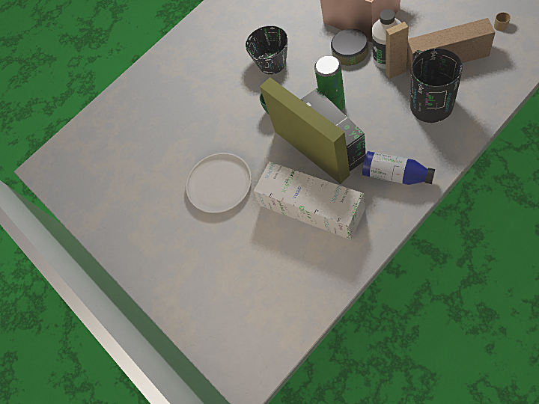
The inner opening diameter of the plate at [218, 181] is 0.14 m.
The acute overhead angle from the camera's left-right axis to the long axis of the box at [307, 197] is 27°.
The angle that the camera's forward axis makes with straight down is 28°.
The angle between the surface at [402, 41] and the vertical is 0°.
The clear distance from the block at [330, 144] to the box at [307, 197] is 0.03 m.
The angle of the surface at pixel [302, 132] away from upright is 0°.
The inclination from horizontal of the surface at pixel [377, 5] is 90°.
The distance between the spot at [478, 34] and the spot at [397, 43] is 0.17 m.
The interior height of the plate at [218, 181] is 0.01 m.
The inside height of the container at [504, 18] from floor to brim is 0.02 m.
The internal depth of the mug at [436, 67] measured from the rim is 0.12 m.
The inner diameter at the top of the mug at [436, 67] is 0.09 m.
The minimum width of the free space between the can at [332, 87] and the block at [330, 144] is 0.08 m.
